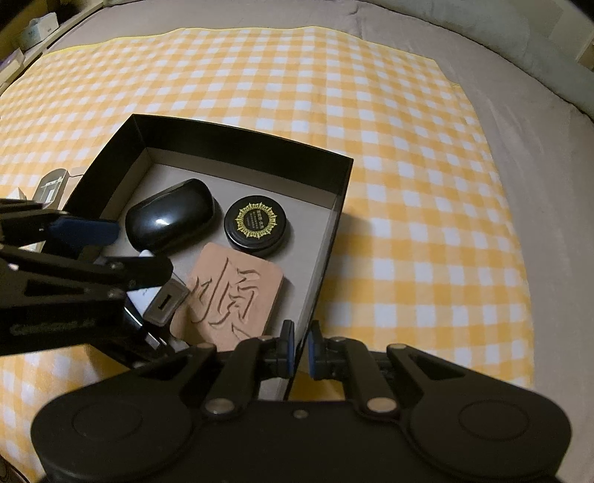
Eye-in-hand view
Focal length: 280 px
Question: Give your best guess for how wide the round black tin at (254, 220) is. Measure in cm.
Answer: 4.9 centimetres

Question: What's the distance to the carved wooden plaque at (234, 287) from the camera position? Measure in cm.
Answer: 18.4 centimetres

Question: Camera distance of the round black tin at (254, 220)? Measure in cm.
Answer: 20.7 centimetres

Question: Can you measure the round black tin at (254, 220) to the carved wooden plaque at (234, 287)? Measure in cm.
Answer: 5.5 centimetres

